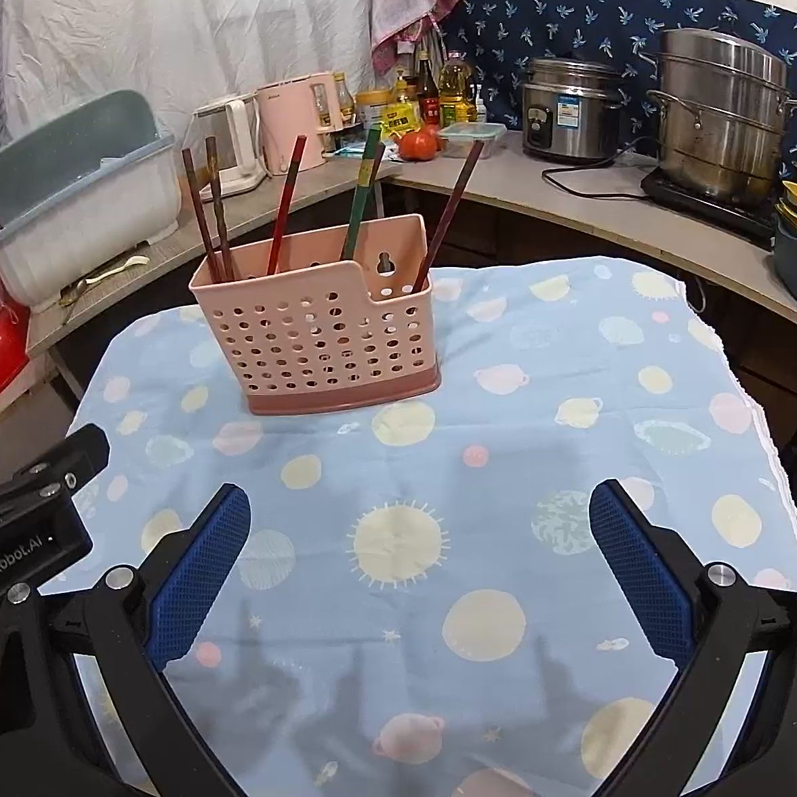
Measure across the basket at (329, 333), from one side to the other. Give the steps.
Actual size: about 16.1 cm
Opposite edges: (302, 232), (333, 411)
Apparent size = sqrt((333 - 302)^2 + (411 - 232)^2) = 182 px
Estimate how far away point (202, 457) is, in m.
0.35
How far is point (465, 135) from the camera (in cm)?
88.4
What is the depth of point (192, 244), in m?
0.61
